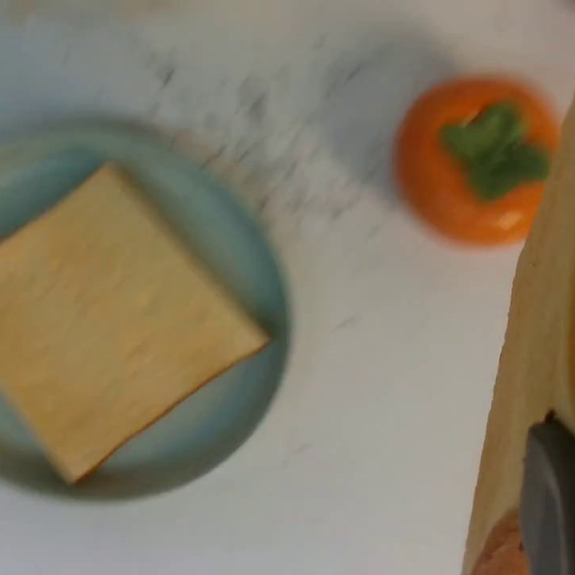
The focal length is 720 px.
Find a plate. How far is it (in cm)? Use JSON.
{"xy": [1, 188], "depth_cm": 35.7}
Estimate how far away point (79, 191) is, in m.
0.330
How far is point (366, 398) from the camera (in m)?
0.361
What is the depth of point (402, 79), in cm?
38.3
